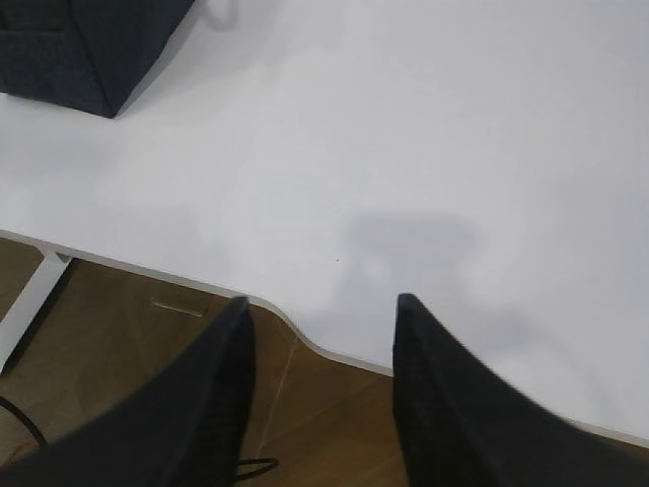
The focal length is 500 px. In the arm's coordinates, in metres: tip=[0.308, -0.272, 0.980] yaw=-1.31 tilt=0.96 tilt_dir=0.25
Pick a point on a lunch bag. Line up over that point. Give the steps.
Lunch bag: at (82, 52)
Going straight down, the gripper lands at: (312, 445)
Error right in the image ≈ -0.177 m
Error up in the image ≈ 0.278 m
Image right, in the arm's axes = (cos(yaw), sin(yaw)) = (cos(-1.31), sin(-1.31)) = (0.258, -0.966)
Image up, in the arm's axes = (-sin(yaw), cos(yaw)) = (0.966, 0.258)
Move = error right × image right + error up × image up = -0.177 × (0.258, -0.966) + 0.278 × (0.966, 0.258) = (0.223, 0.243) m
Target = tip + move = (0.308, -0.272) + (0.223, 0.243) = (0.531, -0.029) m
Distance to move = √(0.223² + 0.243²) = 0.330 m
Lined up before the move (within 0.02 m)? 0.330 ≥ 0.02, so no
